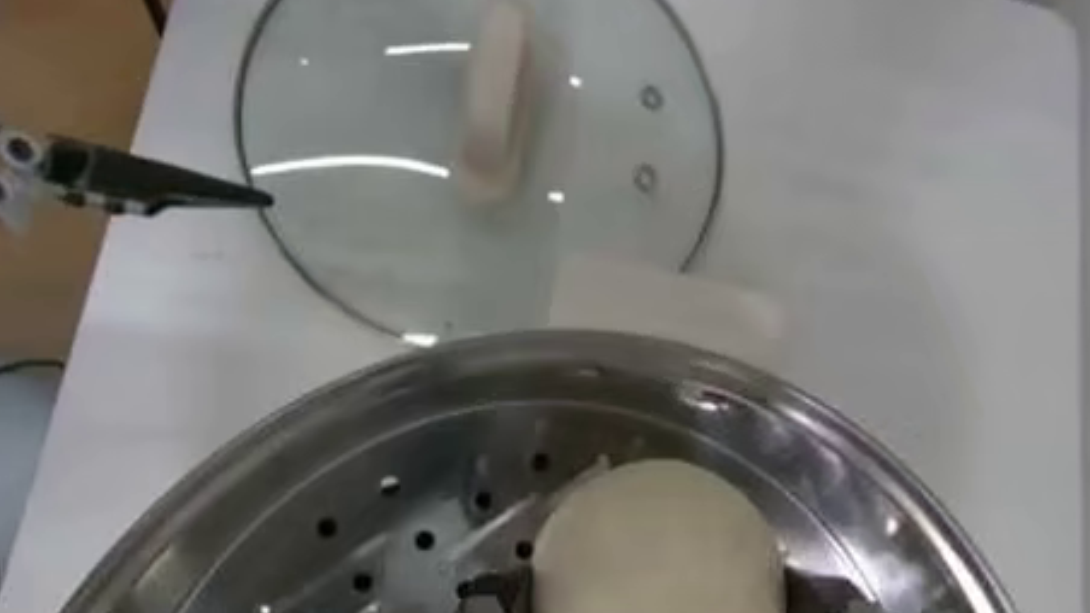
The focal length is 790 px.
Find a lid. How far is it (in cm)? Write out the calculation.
Location: (428, 54)
Edge pixels: (242, 148), (719, 148)
Size in the image = 719 - 242 = 477 px
True size ≈ 27.6 cm
Distance = focal length · true size / size in the image = 790 · 27.6 / 477 = 45.7 cm
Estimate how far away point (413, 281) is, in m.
0.439
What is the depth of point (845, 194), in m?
0.505
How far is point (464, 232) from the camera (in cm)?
45.0
